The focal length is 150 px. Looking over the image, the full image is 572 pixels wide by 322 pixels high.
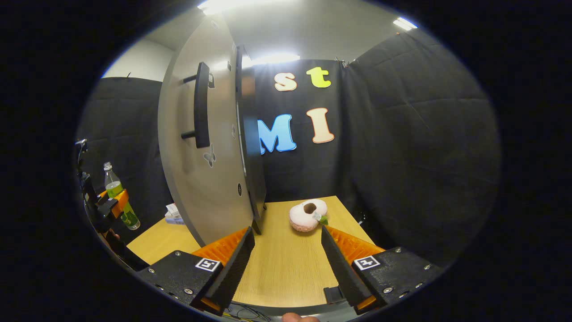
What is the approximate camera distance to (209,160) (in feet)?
0.766

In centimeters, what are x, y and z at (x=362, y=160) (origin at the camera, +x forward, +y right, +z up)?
(85.9, 50.2, 3.1)

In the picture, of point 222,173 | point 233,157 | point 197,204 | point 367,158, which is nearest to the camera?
point 197,204

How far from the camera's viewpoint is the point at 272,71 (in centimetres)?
97.1

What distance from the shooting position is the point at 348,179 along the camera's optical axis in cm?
96.5

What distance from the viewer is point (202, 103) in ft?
0.477

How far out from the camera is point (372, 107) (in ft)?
2.401

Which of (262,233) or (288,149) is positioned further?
(288,149)

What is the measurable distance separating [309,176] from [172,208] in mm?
874

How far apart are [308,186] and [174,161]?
895 mm

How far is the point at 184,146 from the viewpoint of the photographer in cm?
15.6

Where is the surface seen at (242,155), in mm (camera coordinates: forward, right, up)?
(467, -148, 33)

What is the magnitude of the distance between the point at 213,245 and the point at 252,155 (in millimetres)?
486

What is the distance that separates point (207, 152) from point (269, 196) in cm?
76.6

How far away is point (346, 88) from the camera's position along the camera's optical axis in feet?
2.963

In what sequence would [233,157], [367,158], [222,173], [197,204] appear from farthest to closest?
1. [367,158]
2. [233,157]
3. [222,173]
4. [197,204]

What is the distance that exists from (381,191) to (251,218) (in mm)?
761

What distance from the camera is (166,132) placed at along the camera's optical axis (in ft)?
0.377

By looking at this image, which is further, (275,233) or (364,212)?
(364,212)

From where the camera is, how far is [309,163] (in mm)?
952

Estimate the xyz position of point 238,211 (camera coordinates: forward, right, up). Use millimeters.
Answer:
(355, -131, -144)

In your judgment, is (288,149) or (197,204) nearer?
(197,204)

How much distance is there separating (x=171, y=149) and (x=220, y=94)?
24.0 centimetres
